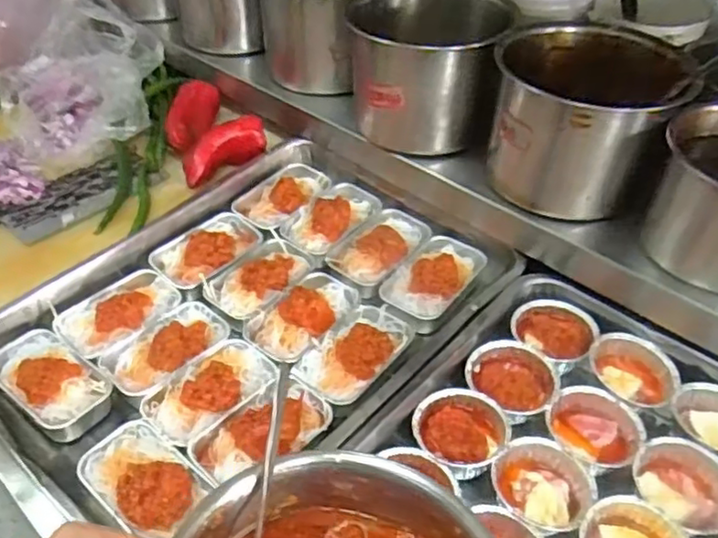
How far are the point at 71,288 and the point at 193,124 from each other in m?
0.297

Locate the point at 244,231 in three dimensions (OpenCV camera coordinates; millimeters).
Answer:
(-131, -41, 737)

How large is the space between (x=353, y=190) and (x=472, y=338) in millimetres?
253

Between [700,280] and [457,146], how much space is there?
27.2cm

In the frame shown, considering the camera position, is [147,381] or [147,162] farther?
[147,162]

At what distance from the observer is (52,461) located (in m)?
0.533

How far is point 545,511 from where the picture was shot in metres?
0.510

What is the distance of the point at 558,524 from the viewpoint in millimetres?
505

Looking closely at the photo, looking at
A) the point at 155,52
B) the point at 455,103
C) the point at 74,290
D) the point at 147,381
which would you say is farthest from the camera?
the point at 155,52

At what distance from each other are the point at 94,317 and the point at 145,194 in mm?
207

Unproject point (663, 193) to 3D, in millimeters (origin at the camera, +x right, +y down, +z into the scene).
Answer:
(261, -64, 592)

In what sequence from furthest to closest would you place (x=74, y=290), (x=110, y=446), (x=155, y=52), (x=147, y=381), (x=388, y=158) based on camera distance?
(x=155, y=52) → (x=388, y=158) → (x=74, y=290) → (x=147, y=381) → (x=110, y=446)

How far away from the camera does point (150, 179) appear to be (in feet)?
2.631

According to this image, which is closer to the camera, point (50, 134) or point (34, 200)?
point (34, 200)

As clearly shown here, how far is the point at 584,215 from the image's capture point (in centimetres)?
66.2

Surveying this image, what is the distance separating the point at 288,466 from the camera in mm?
315

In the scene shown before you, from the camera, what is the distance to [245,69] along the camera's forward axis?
0.901m

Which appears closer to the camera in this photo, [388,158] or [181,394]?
[181,394]

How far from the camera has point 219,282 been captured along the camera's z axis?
672 millimetres

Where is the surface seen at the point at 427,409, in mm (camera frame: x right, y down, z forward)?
(57, 120, 557)

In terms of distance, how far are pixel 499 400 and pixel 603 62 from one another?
0.366m

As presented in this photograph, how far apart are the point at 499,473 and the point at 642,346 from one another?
0.190m

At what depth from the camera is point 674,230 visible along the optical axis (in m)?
0.601
